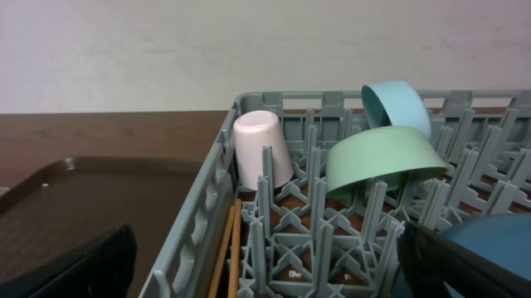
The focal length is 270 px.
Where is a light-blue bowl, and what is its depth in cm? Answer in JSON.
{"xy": [393, 104], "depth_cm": 31.9}
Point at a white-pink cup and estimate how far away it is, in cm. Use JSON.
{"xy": [257, 127], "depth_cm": 31.7}
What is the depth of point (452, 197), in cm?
31.0
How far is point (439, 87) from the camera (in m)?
0.562
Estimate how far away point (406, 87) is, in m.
0.336
